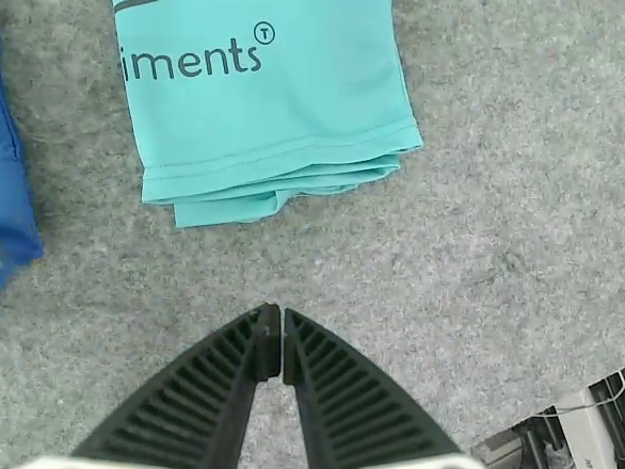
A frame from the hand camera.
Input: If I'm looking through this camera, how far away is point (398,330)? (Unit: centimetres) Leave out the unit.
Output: 30.2
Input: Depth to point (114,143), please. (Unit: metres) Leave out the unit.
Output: 0.263
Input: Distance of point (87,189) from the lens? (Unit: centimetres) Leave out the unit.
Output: 26.2
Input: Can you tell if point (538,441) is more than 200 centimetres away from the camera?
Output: no
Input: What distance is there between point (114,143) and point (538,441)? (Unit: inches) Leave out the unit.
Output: 50.6
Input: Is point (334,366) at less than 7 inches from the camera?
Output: yes
